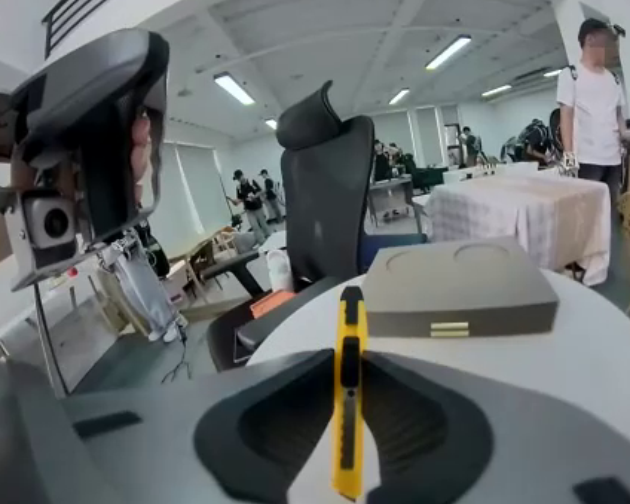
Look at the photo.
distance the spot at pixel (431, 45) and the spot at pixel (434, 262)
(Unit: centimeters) 409.6
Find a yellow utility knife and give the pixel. (351, 402)
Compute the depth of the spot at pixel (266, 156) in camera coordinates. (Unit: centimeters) 526.2
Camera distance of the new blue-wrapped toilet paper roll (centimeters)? Not visible.
